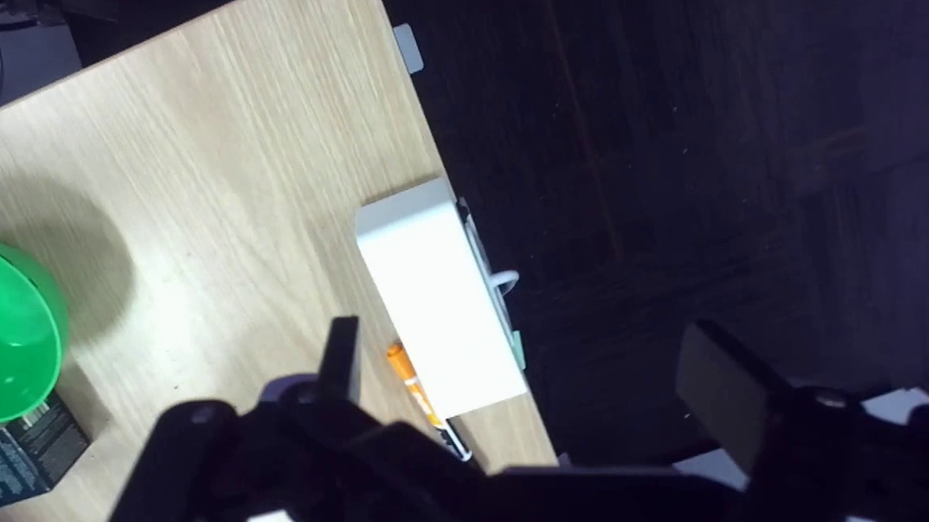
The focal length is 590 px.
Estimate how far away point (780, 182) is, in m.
1.21
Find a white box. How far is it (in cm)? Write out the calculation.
Location: (438, 301)
Endpoints: (394, 195), (486, 405)
Apparent span = sqrt((486 - 394)**2 + (405 - 195)**2) = 229 px
Actual span ~ 17.8 cm
Distance = focal length * actual span / apparent span = 590 * 17.8 / 229 = 45.9 cm
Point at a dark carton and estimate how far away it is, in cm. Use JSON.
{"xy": [16, 458], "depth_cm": 48.4}
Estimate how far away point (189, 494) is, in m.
0.09
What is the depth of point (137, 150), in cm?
45.6
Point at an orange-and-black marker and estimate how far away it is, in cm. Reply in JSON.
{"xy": [418, 389], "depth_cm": 50.5}
